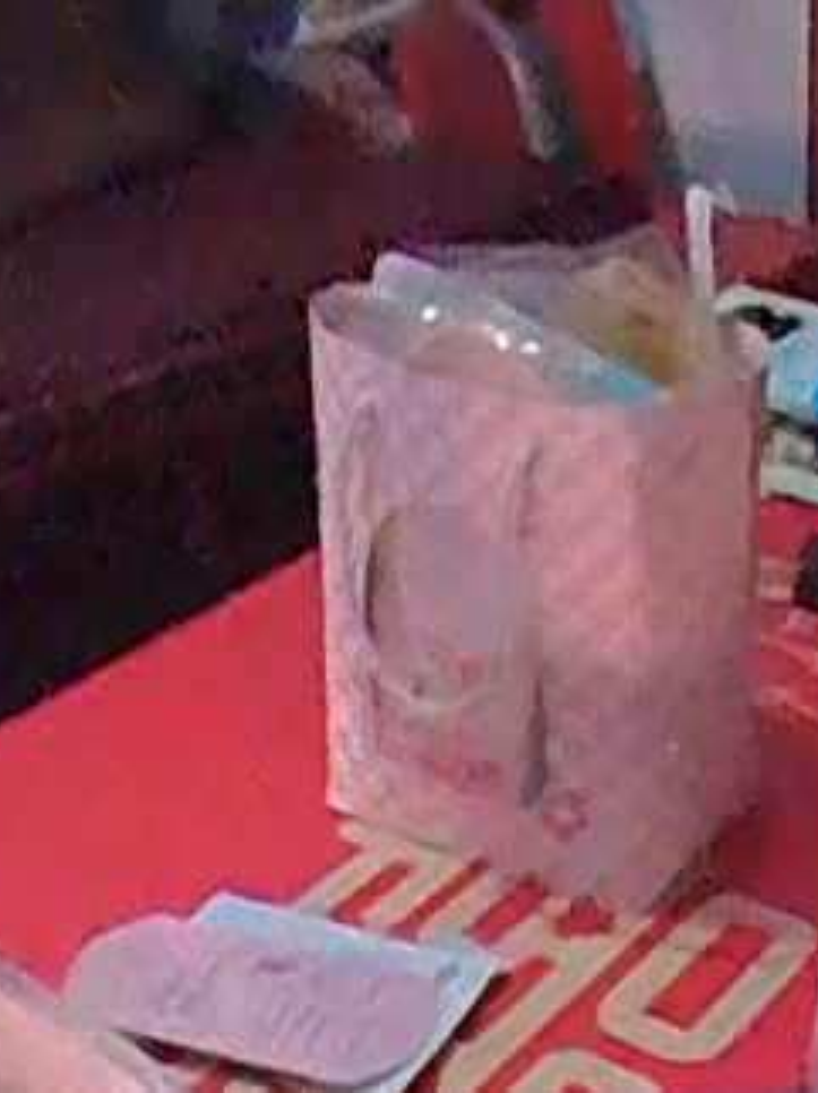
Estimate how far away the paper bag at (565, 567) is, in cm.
69.0
